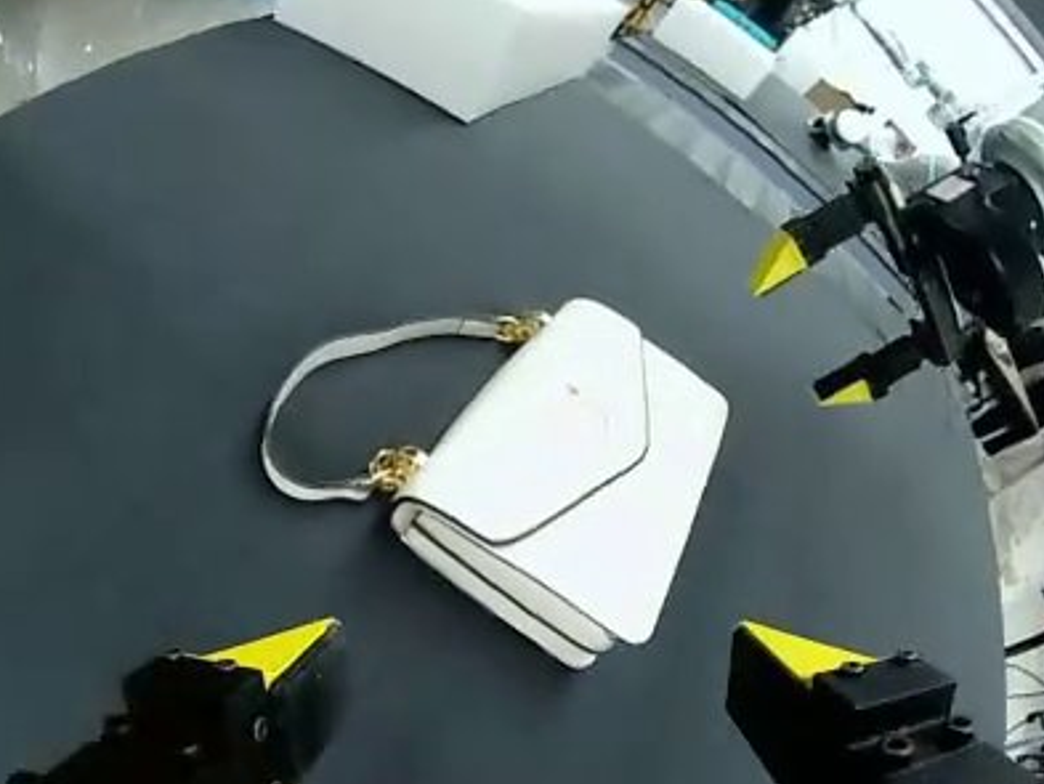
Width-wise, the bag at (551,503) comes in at 0.235 meters.
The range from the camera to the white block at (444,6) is 0.436 meters.
